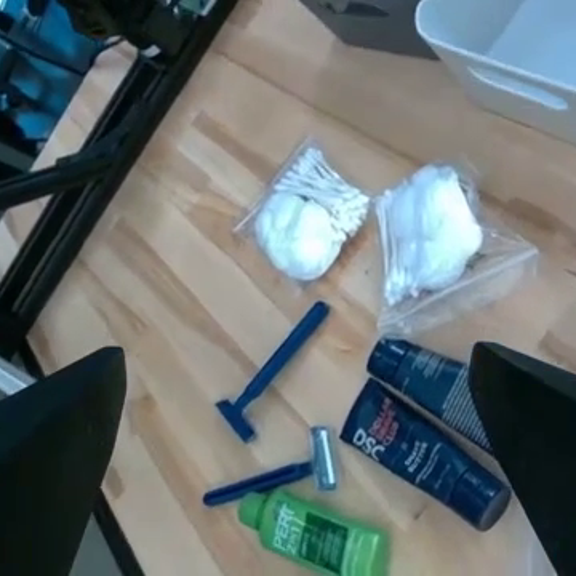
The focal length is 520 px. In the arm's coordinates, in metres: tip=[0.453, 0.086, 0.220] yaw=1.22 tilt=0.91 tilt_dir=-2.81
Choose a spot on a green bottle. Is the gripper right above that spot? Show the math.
Green bottle: at (303, 528)
Where the gripper would land: (550, 418)
Offset right in the image ≈ -0.136 m
Offset up in the image ≈ -0.062 m
Image right, in the arm's axes = (cos(yaw), sin(yaw)) = (cos(1.22), sin(1.22)) = (0.344, 0.939)
Image up, in the arm's axes = (-sin(yaw), cos(yaw)) = (-0.939, 0.344)
Move = offset right × image right + offset up × image up = -0.136 × (0.344, 0.939) + (-0.062) × (-0.939, 0.344) = (0.011, -0.149) m
Target = tip + move = (0.453, 0.086) + (0.011, -0.149) = (0.464, -0.063) m
Distance to move = √(0.011² + (-0.149)²) = 0.149 m
Lined up (within 0.02 m)? 0.149 ≥ 0.02, so no
